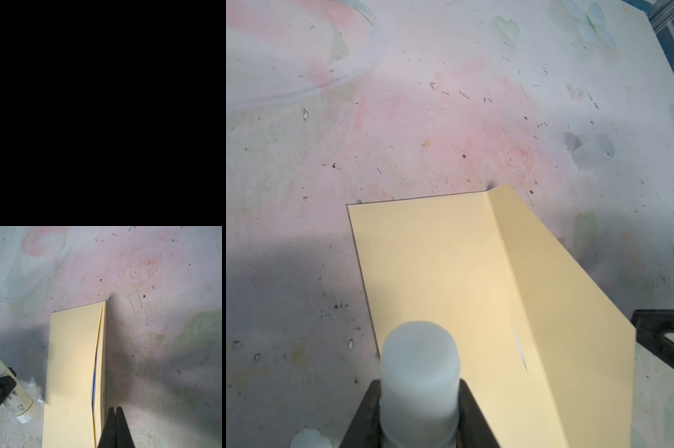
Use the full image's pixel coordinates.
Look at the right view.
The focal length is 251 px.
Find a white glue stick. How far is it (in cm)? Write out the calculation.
Position in the image: (418, 369)
Edge pixels: (380, 384), (459, 386)
Size in the image = √((459 − 380)² + (386 − 384)²) = 79 px
True size ≈ 2.2 cm
Distance from the camera = focal length × true size / size in the image = 251 × 2.2 / 79 = 7.0 cm
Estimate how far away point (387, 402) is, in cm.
6.9
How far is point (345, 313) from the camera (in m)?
0.140
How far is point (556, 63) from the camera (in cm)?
29.8
